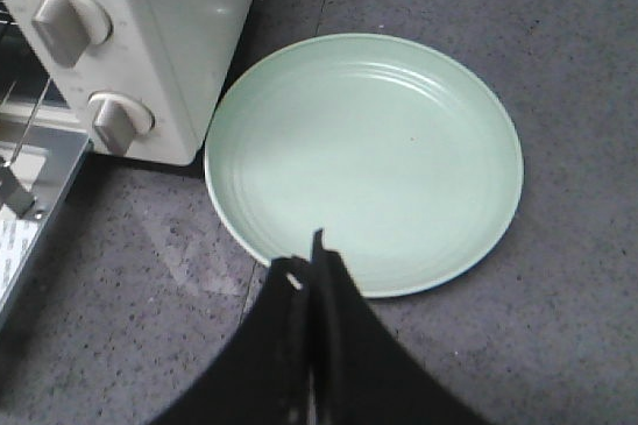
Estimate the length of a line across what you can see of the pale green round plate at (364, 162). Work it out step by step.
True size ≈ 19.2 cm
Edge pixels: (215, 115), (516, 208)
Size in pixels = √((516 - 215)² + (208 - 115)²) = 315 px
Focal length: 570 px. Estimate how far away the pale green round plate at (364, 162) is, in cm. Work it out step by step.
Depth = focal length × true size / size in pixels = 570 × 19.2 / 315 = 34.7 cm
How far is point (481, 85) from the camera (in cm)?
38.2
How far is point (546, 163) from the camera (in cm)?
38.1
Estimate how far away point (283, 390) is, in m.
0.069
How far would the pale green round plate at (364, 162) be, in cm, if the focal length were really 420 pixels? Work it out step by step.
Depth = focal length × true size / size in pixels = 420 × 19.2 / 315 = 25.6 cm
